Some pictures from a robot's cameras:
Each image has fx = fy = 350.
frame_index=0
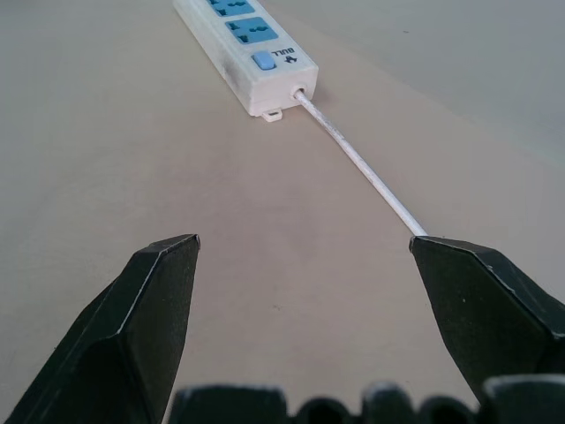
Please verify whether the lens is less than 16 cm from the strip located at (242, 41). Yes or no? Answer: no
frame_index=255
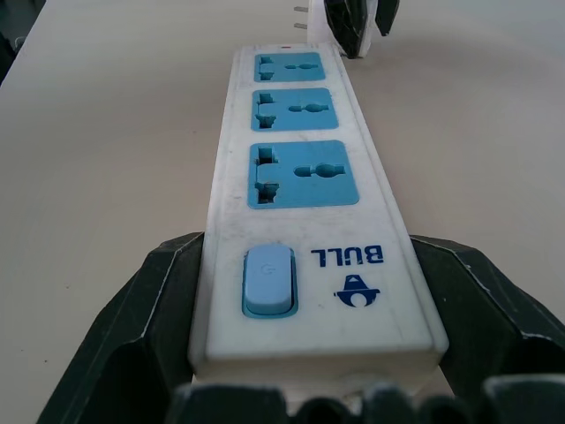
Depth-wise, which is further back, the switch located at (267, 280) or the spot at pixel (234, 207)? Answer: the spot at pixel (234, 207)
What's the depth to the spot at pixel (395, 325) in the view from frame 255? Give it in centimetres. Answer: 7.2 cm
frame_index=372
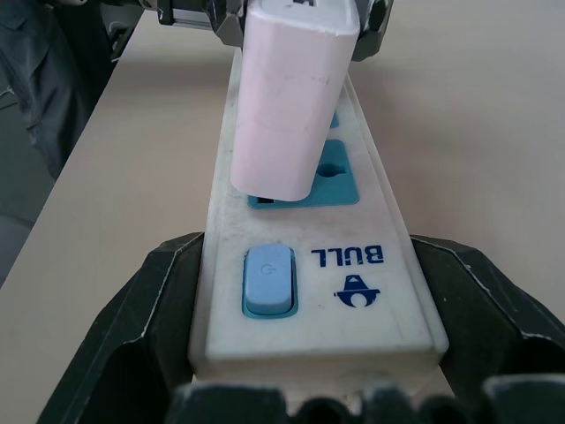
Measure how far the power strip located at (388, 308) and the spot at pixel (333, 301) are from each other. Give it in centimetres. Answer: 1.2 cm
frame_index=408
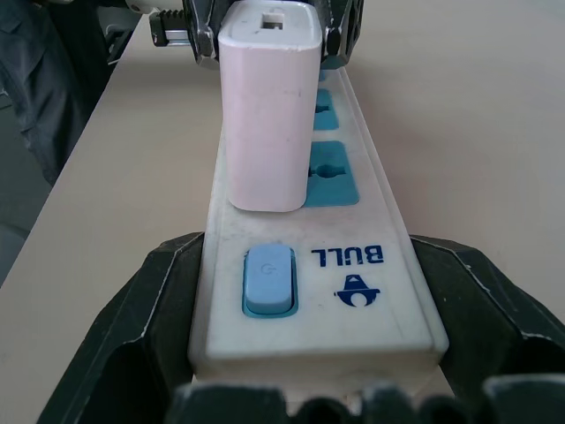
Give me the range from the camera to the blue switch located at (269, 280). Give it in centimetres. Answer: 8.0 cm
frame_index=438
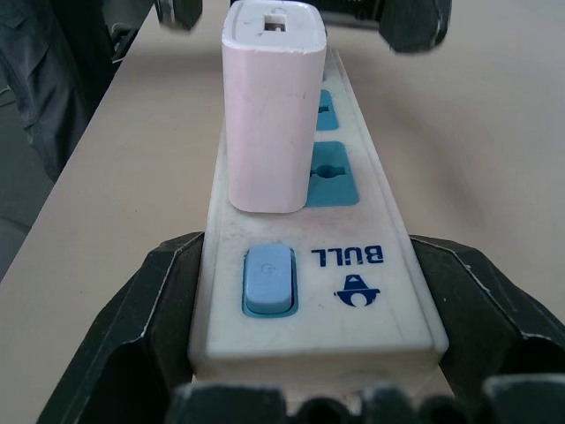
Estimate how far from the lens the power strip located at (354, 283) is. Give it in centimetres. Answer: 8.3 cm
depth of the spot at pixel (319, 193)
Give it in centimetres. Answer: 10.4 cm
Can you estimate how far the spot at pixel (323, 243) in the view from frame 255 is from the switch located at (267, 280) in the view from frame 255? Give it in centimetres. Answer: 1.8 cm
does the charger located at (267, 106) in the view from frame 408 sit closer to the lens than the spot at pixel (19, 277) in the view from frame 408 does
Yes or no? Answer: yes
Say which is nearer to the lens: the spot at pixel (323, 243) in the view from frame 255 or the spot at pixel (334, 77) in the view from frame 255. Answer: the spot at pixel (323, 243) in the view from frame 255
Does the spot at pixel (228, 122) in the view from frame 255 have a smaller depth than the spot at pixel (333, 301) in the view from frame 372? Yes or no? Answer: no
